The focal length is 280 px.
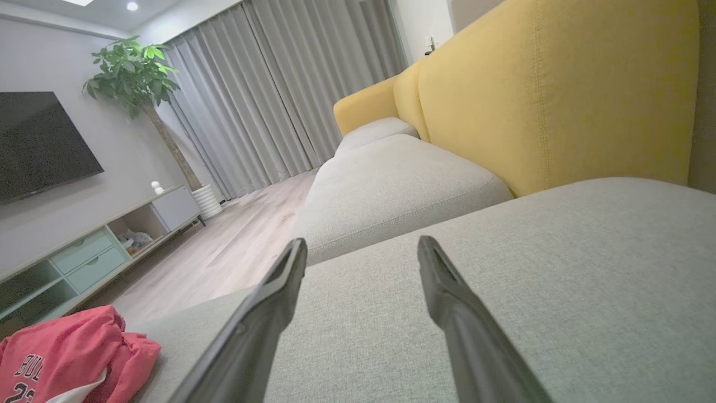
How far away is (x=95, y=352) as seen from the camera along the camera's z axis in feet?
0.995

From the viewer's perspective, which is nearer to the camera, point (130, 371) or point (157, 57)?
point (130, 371)

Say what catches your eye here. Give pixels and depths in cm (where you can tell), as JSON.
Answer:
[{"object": "potted plant", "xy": [131, 68], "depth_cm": 248.4}, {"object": "dark wall screen", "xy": [39, 145]}, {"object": "low cabinet", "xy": [84, 246], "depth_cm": 178.8}]

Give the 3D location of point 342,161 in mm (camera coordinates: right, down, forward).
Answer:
(-73, -291, 1282)

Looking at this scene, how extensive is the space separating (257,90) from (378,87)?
1674 mm

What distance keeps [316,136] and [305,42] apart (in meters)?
1.054

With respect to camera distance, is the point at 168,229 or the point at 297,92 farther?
the point at 297,92

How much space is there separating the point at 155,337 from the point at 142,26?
4.278 m

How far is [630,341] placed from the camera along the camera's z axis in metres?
0.185

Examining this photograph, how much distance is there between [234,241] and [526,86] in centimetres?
206.0

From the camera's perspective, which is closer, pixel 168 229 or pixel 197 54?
pixel 168 229

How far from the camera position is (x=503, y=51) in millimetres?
516

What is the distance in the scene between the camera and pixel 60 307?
164.1 centimetres

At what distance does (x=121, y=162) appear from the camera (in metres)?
2.600

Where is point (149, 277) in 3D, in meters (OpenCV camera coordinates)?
(-1.585, 0.408, 2.053)

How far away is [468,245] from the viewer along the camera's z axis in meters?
0.350

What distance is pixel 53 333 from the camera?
315 millimetres

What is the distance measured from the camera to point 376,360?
242 millimetres
